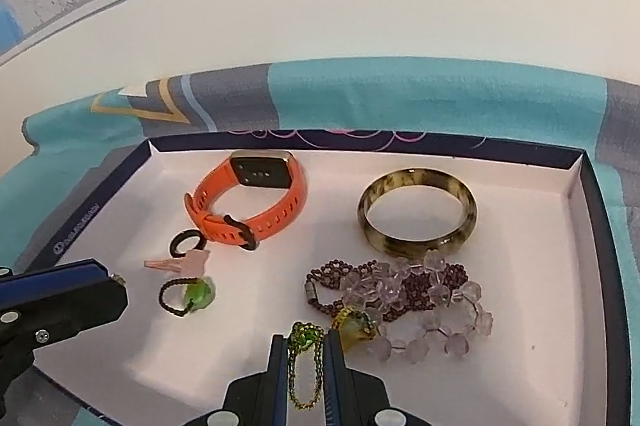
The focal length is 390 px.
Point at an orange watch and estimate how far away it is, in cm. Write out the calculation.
Location: (268, 170)
Endpoints: (205, 236), (295, 158)
Size in the image = √((295 - 205)² + (236 - 158)²) = 119 px
Physical size ≈ 6.7 cm
Depth = focal length × physical size / size in the image = 390 × 6.7 / 119 = 22.0 cm
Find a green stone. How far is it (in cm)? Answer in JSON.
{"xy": [197, 291], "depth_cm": 18.6}
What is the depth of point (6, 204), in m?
0.36
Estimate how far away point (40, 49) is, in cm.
38.0
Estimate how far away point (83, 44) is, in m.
0.35
